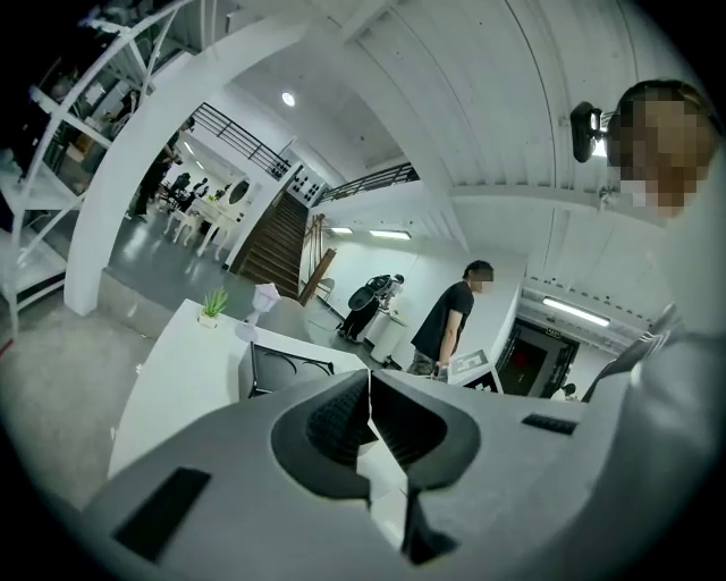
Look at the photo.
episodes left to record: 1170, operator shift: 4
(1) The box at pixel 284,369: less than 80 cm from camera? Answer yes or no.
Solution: Yes
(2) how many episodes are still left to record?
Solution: there are 1170 episodes left to record.
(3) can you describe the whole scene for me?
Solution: it's a fisheye view of a big indoor space with white walls, a dark staircase and an upper level with black railings. a white table with a small green plant is near the camera, and a person in a dark t-shirt stands beyond it. other people are around the room, including someone close by on the right whose face is blurred out.
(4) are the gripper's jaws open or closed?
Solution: the jaws look closed or very nearly so, with their tips meeting.
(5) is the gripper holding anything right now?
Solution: no, it doesn't look like there's anything held in the gripper.
